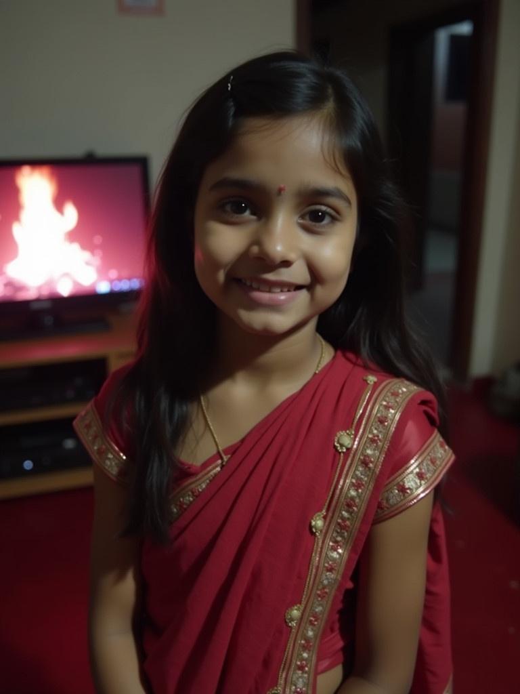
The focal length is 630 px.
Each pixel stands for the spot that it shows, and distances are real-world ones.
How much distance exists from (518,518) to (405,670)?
1444mm

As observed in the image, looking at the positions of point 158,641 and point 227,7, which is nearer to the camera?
point 158,641

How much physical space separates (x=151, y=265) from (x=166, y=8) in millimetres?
1790

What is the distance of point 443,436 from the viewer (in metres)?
0.90

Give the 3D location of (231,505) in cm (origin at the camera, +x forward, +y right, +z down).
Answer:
(74, -3, 19)

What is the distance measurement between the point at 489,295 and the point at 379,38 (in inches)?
82.6

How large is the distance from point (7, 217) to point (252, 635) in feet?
5.96

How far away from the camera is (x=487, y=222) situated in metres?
2.89

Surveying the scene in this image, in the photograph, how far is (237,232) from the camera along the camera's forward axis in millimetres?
680

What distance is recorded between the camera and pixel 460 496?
7.24ft

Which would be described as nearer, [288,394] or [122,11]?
[288,394]

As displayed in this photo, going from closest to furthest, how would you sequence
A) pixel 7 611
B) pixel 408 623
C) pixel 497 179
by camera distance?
pixel 408 623, pixel 7 611, pixel 497 179

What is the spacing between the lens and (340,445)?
0.74 meters

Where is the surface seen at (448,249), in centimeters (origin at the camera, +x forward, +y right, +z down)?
(653, 197, -101)

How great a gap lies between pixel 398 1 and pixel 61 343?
9.95 ft

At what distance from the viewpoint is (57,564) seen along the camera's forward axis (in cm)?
187

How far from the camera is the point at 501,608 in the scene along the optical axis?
1.70 meters

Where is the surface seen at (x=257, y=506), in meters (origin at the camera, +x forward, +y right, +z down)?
(0.73, 0.00, 0.19)

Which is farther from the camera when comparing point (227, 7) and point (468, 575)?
point (227, 7)

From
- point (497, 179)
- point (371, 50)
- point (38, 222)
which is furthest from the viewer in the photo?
point (371, 50)

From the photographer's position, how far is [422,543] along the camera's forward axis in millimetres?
765

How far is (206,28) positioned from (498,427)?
2.03 meters

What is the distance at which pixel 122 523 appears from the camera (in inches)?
32.5
